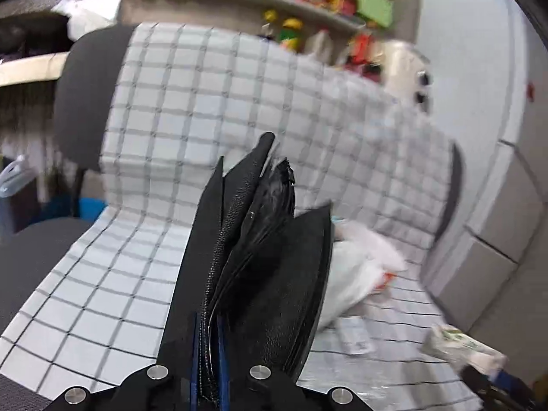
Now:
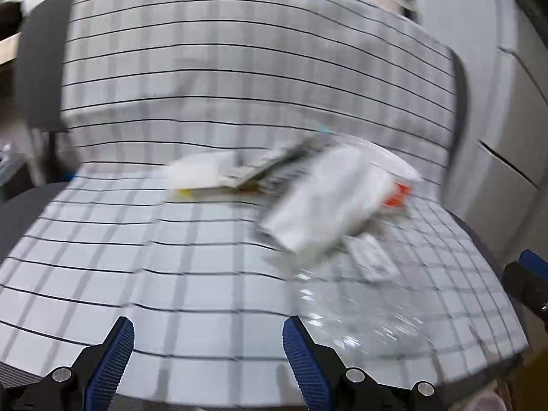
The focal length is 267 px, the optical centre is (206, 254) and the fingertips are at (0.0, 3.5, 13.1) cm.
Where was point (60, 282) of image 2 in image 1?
[93, 326]
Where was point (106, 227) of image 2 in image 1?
[134, 279]
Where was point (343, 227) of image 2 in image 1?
[336, 311]
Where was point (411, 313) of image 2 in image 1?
[381, 381]
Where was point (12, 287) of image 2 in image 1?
[42, 321]
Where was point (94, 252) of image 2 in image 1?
[125, 303]
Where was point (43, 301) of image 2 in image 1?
[77, 341]
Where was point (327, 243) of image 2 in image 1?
[321, 323]
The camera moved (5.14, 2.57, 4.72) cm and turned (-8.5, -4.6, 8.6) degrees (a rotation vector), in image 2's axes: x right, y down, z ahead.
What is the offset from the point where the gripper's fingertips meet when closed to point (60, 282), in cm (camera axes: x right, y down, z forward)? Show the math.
Match in image 1: (93, 326)
Lens distortion: too large to triangulate
Estimated depth ≈ 22.6 cm
Right of the camera ≈ -14.0 cm
Down from the camera ≈ 2.7 cm
From the fingertips = (right, down, depth) − fingertips = (-14.0, 2.7, 22.6) − (0.0, 3.5, 13.1) = (-14.0, -0.8, 9.5) cm
Would closing now pinch that exact spot? no
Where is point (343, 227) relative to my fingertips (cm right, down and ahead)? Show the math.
Match in image 1: (336, 311)
Lens distortion: too large to triangulate
Estimated depth ≈ 22.6 cm
Right of the camera ≈ 12.8 cm
Down from the camera ≈ -2.5 cm
From the fingertips = (right, down, depth) − fingertips = (12.8, -2.5, 22.6) − (0.0, 3.5, 13.1) = (12.8, -6.0, 9.5) cm
Would closing now pinch that exact spot? no
